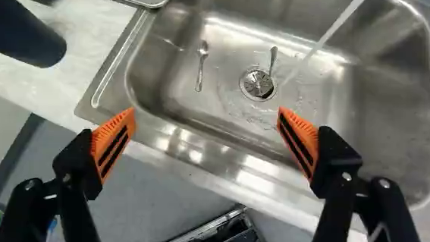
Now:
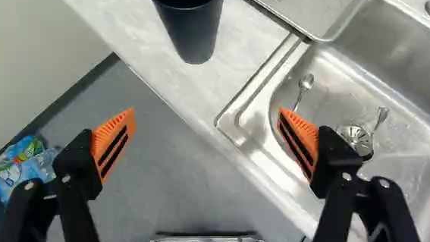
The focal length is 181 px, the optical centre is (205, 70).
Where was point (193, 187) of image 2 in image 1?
[169, 189]
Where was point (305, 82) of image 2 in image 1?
[200, 49]
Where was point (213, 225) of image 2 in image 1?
[200, 215]
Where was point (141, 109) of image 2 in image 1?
hidden
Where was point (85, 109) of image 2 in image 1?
[34, 160]
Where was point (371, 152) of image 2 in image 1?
[271, 87]
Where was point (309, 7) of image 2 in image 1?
out of view
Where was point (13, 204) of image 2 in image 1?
on the gripper
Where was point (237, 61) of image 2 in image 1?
[91, 49]
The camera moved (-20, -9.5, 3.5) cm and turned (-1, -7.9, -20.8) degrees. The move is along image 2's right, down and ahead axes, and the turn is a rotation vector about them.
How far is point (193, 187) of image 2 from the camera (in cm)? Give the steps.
In image 1: (169, 189)
Lens distortion: small
Without the rotation = (169, 189) rotated by (1, 7.9, 20.8) degrees = (157, 166)
Parallax in x = 157 - 193 = -36 px
Pixels from centre = 157 - 205 = -48 px
Depth = (focal length × move right - pixels from centre × move ahead) / parallax = (181 × (-20) - (-48) × 3.5) / (-36) = (-3620 - (-168)) / (-36) = -3452 / (-36) = 95.9 cm
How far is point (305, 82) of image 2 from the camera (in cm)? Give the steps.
In image 1: (200, 49)
Lens distortion: small
Without the rotation = (200, 49) rotated by (1, 7.9, 20.8) degrees = (233, 50)
Parallax in x = 233 - 305 = -72 px
Pixels from centre = 233 - 205 = 28 px
Depth = (focal length × move right - pixels from centre × move ahead) / parallax = (181 × (-20) - 28 × 3.5) / (-72) = (-3620 - 98) / (-72) = -3718 / (-72) = 51.6 cm
